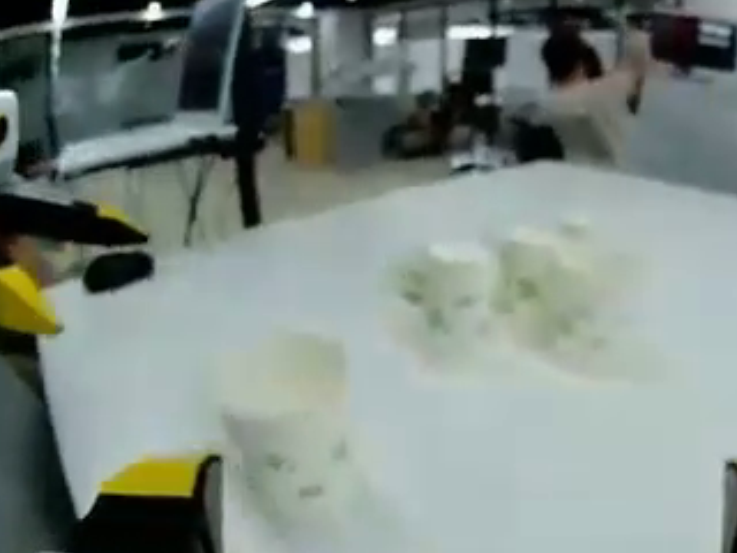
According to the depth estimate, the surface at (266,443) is 201 millimeters from the camera.
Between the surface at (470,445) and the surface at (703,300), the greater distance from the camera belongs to the surface at (703,300).
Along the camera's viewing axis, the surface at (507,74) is 4843 millimeters out.
